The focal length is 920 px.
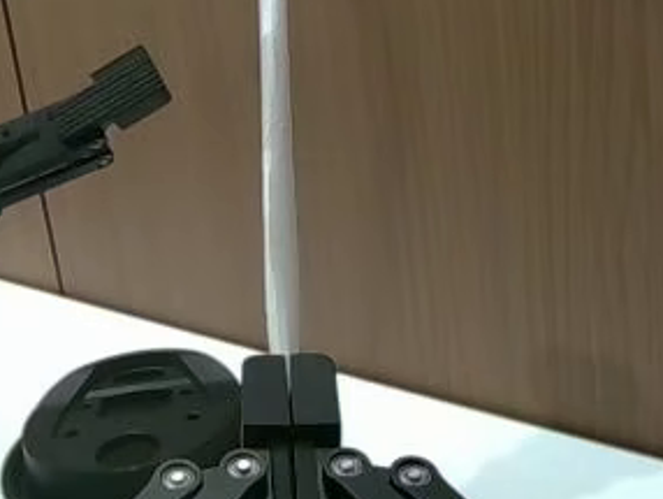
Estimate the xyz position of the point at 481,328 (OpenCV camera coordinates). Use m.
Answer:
(0.068, 0.036, 0.440)

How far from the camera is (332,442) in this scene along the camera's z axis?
162 millimetres

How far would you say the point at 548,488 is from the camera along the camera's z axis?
1.296 feet

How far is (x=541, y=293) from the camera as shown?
16.20 inches

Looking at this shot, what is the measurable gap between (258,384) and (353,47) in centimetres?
27.6

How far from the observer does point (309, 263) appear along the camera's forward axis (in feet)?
1.61

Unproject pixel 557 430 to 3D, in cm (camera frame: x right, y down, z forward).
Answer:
(10.1, 8.1, 43.6)

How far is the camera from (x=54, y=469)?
0.26m

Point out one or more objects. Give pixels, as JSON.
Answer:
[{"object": "straw", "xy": [279, 84]}]

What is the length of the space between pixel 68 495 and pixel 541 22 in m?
0.24

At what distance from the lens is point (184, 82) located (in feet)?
1.60

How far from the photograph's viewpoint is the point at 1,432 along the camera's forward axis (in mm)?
488

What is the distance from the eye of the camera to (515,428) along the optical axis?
0.44 meters

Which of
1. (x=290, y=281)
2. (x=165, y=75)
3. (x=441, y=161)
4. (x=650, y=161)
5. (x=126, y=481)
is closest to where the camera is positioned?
(x=290, y=281)

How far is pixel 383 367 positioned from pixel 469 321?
0.214ft

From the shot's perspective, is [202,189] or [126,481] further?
[202,189]

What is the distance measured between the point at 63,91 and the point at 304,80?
0.20 metres

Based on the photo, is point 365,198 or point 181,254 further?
point 181,254
